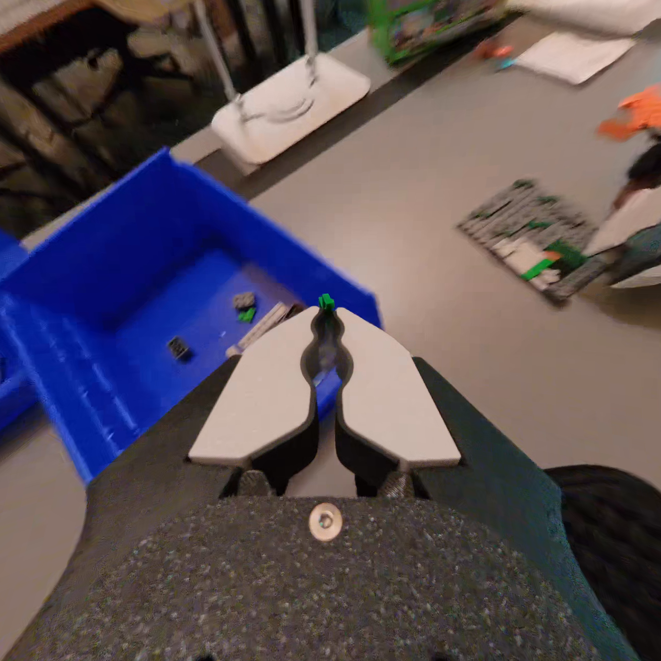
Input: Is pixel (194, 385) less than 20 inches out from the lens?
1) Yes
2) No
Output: 1)
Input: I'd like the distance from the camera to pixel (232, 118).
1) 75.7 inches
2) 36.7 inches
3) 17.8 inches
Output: 3)
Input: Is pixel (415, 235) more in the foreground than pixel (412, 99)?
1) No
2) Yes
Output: 2)
